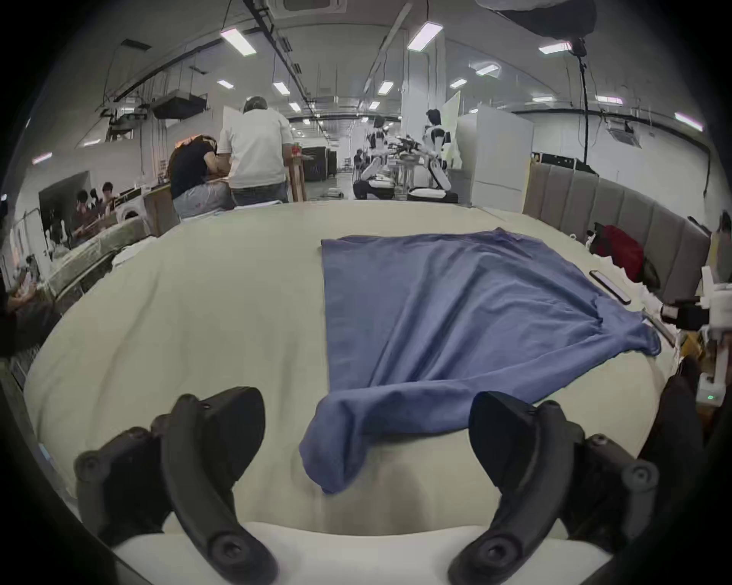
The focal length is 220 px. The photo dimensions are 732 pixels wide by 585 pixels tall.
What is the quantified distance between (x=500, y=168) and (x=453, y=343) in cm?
346.7

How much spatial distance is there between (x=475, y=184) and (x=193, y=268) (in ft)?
11.088

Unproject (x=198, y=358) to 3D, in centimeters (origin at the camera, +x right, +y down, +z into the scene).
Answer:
(-18.9, 7.3, 18.8)

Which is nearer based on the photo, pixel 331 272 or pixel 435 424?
pixel 435 424

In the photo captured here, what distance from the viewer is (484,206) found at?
281.8cm

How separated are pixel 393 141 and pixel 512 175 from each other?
1.892 m

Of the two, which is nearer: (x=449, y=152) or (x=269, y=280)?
(x=269, y=280)

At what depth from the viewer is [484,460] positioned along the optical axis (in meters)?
0.066

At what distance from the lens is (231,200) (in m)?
1.191

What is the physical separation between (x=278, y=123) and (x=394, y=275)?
1.319 metres

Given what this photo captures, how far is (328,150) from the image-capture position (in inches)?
241.63

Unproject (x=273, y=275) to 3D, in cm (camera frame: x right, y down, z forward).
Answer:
(-15.7, -3.0, 34.2)

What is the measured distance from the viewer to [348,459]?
122mm

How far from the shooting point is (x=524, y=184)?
2.507m

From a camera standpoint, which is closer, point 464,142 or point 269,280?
point 269,280

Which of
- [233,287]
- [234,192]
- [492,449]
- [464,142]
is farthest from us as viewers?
[464,142]

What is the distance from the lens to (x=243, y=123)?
2.916 ft

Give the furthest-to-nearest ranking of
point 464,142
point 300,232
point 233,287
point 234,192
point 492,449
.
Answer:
point 464,142 → point 234,192 → point 300,232 → point 233,287 → point 492,449

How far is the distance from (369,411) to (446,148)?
3.404 m

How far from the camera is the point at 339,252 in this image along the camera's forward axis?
0.408 metres

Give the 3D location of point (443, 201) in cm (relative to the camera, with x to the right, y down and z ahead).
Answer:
(104.1, -124.4, 266.2)

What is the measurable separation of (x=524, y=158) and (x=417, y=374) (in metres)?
3.759

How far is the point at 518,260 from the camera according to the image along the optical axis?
1.375 ft
